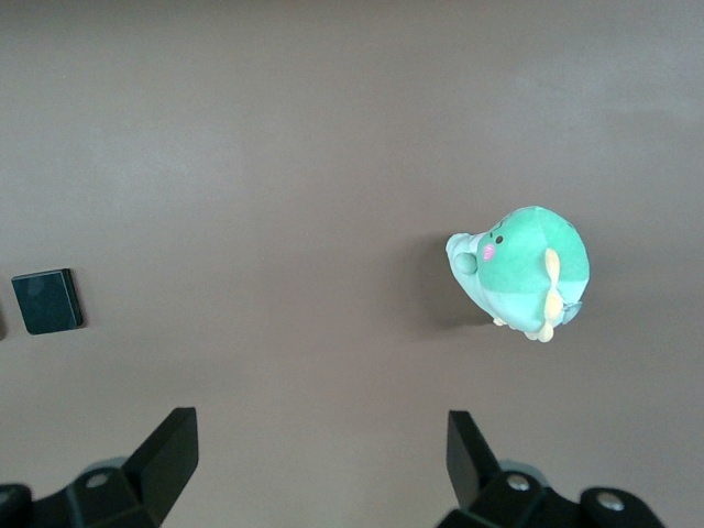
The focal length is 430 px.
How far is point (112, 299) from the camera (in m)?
0.593
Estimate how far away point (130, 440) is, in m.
0.627
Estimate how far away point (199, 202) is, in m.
0.567
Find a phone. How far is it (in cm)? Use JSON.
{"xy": [47, 301], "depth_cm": 58.0}
